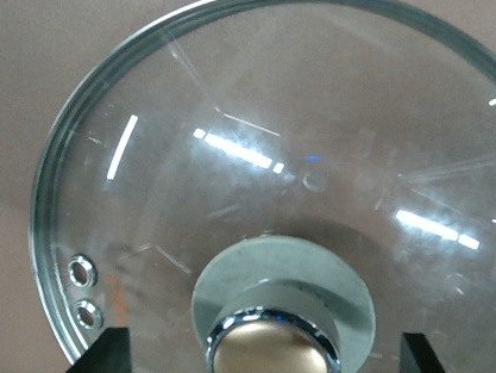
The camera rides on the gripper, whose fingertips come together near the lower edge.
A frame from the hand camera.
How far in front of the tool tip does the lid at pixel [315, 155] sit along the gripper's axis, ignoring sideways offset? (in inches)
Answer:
Roughly 1.2 in.
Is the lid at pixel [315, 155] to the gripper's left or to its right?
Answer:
Right, no doubt.
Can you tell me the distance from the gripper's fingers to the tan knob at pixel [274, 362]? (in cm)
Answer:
Close to 1.7 cm.
